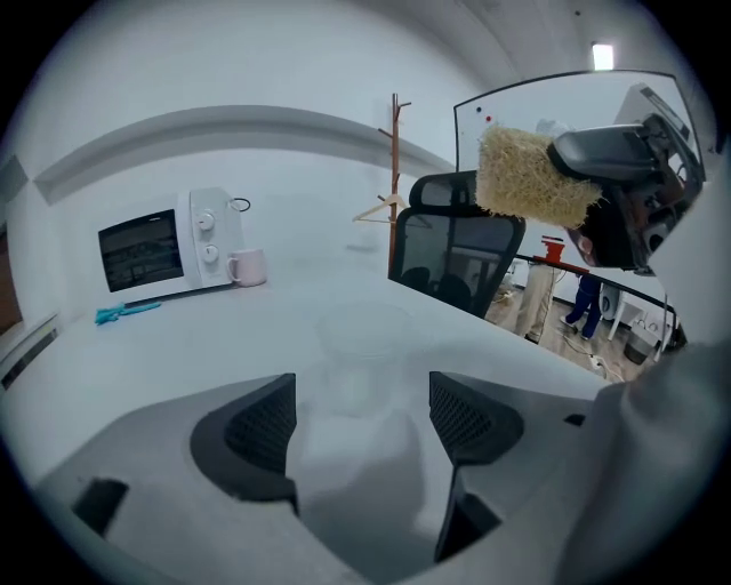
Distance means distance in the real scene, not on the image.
The point at x=263, y=245 is how far from the point at x=232, y=327?
Answer:
704 mm.
At what distance from the camera does the point at x=425, y=383 appear?
Answer:
149 mm.
How much further from the camera does the point at x=396, y=259 appear to be than the point at x=224, y=359?
Answer:
616 mm.
What is the depth value of the point at x=297, y=135?
Answer:
690 mm.
So how far away from us is the point at x=263, y=245 in this picture?
Answer:
787 mm.
